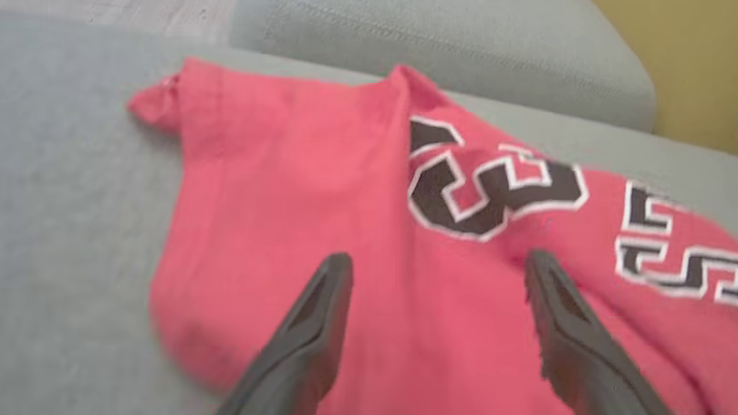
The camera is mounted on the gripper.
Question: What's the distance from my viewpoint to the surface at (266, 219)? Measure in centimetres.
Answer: 18.4

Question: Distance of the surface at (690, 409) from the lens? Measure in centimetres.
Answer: 12.5

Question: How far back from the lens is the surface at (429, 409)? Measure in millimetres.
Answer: 129

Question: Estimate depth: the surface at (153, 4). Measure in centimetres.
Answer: 107.4

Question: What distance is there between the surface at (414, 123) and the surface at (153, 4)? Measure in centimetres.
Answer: 106.7

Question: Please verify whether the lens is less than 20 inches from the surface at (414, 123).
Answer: Yep

